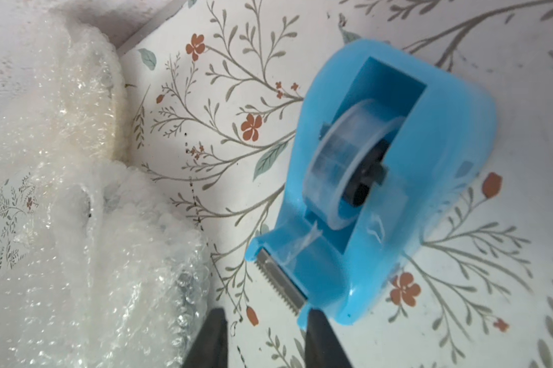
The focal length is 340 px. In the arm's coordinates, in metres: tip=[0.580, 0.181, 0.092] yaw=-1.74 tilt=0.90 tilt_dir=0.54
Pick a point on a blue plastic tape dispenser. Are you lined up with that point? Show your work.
Blue plastic tape dispenser: at (396, 127)
Going straight down, the gripper lands at: (326, 304)
Gap right in the picture ≈ 0.030 m
Gap up in the picture ≈ 0.055 m
Picture right, in the arm's axes = (cos(yaw), sin(yaw)) = (cos(-1.74), sin(-1.74)) = (-0.168, -0.986)
Picture up, in the arm's axes = (-sin(yaw), cos(yaw)) = (0.986, -0.168)
Move = gap right · picture right + gap up · picture up = 0.030 · (-0.168, -0.986) + 0.055 · (0.986, -0.168) = (0.049, -0.039) m
Goal = tip + move = (0.580, 0.181) + (0.049, -0.039) = (0.629, 0.142) m
Length of the move = √(0.049² + (-0.039)²) = 0.063 m
Lined up (within 0.02 m)? 0.063 ≥ 0.02, so no
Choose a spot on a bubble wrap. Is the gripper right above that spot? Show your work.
Bubble wrap: at (62, 357)
Going straight down, the gripper lands at: (326, 304)
Gap right in the picture ≈ -0.145 m
Gap up in the picture ≈ -0.044 m
Picture right, in the arm's axes = (cos(yaw), sin(yaw)) = (cos(-1.74), sin(-1.74)) = (-0.168, -0.986)
Picture up, in the arm's axes = (-sin(yaw), cos(yaw)) = (0.986, -0.168)
Move = gap right · picture right + gap up · picture up = -0.145 · (-0.168, -0.986) + (-0.044) · (0.986, -0.168) = (-0.019, 0.150) m
Goal = tip + move = (0.580, 0.181) + (-0.019, 0.150) = (0.561, 0.331) m
Length of the move = √((-0.019)² + 0.150²) = 0.151 m
Lined up (within 0.02 m)? 0.151 ≥ 0.02, so no
